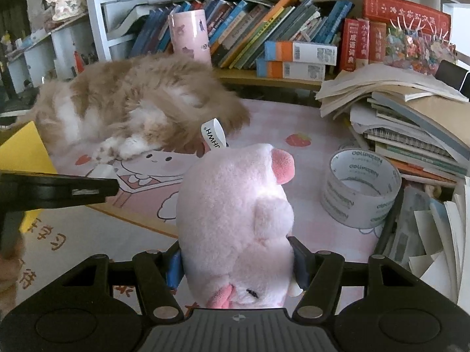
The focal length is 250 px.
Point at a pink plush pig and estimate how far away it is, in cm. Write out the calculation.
Location: (236, 207)
Endpoints: (177, 227), (293, 225)
Apparent size = sqrt((293 - 177)**2 + (227 - 225)**2) = 116 px
Real size ~ 5.5 cm
Depth = focal length * real size / apparent size = 250 * 5.5 / 116 = 11.9 cm
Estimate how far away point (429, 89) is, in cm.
24.3
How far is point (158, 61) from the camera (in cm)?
40.5
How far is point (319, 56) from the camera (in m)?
0.42
